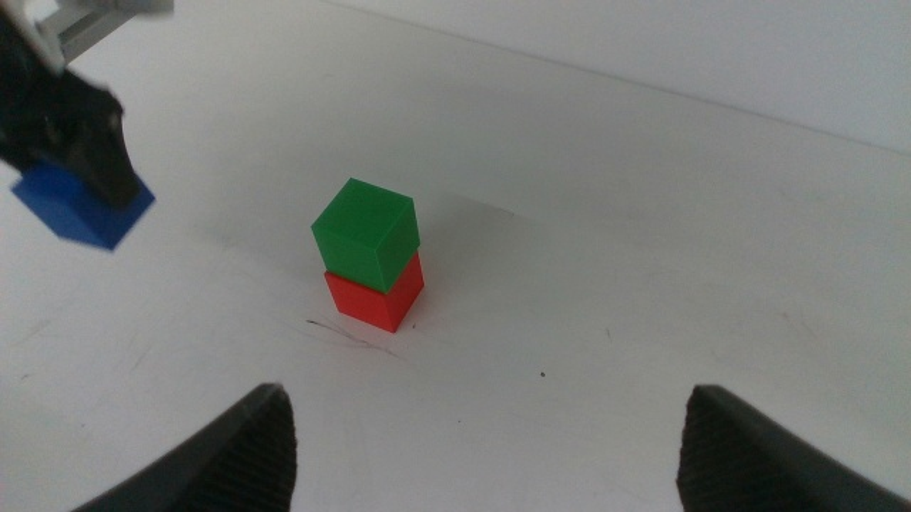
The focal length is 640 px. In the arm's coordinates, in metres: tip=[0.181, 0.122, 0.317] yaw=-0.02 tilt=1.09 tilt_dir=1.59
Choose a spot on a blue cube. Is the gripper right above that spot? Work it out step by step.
Blue cube: pixel (83, 221)
Where the gripper would land: below the picture
Offset right in the picture ≈ -0.238 m
Offset up in the picture ≈ 0.215 m
Picture right, in the arm's axes = (cos(yaw), sin(yaw)) = (cos(-0.02), sin(-0.02)) = (1.000, -0.020)
Picture up, in the arm's axes = (-sin(yaw), cos(yaw)) = (0.020, 1.000)
Move = offset right · picture right + offset up · picture up = -0.238 · (1.000, -0.020) + 0.215 · (0.020, 1.000) = (-0.234, 0.220) m
New position = tip + move = (0.181, 0.122) + (-0.234, 0.220) = (-0.053, 0.342) m
Distance to move = √((-0.234)² + 0.220²) = 0.321 m
Lined up (within 0.02 m)? 0.321 ≥ 0.02, so no
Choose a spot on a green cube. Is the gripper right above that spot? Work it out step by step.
Green cube: pixel (365, 226)
Where the gripper would land: below the picture
Offset right in the picture ≈ -0.079 m
Offset up in the picture ≈ 0.233 m
Picture right, in the arm's axes = (cos(yaw), sin(yaw)) = (cos(-0.02), sin(-0.02)) = (1.000, -0.020)
Picture up, in the arm's axes = (-sin(yaw), cos(yaw)) = (0.020, 1.000)
Move = offset right · picture right + offset up · picture up = -0.079 · (1.000, -0.020) + 0.233 · (0.020, 1.000) = (-0.074, 0.235) m
New position = tip + move = (0.181, 0.122) + (-0.074, 0.235) = (0.107, 0.357) m
Distance to move = √((-0.074)² + 0.235²) = 0.246 m
Lined up (within 0.02 m)? 0.246 ≥ 0.02, so no
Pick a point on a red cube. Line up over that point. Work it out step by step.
Red cube: pixel (377, 307)
Where the gripper would land: below the picture
Offset right in the picture ≈ -0.083 m
Offset up in the picture ≈ 0.227 m
Picture right, in the arm's axes = (cos(yaw), sin(yaw)) = (cos(-0.02), sin(-0.02)) = (1.000, -0.020)
Picture up, in the arm's axes = (-sin(yaw), cos(yaw)) = (0.020, 1.000)
Move = offset right · picture right + offset up · picture up = -0.083 · (1.000, -0.020) + 0.227 · (0.020, 1.000) = (-0.078, 0.229) m
New position = tip + move = (0.181, 0.122) + (-0.078, 0.229) = (0.103, 0.351) m
Distance to move = √((-0.078)² + 0.229²) = 0.242 m
Already lined up (within 0.02 m)? 0.242 ≥ 0.02, so no
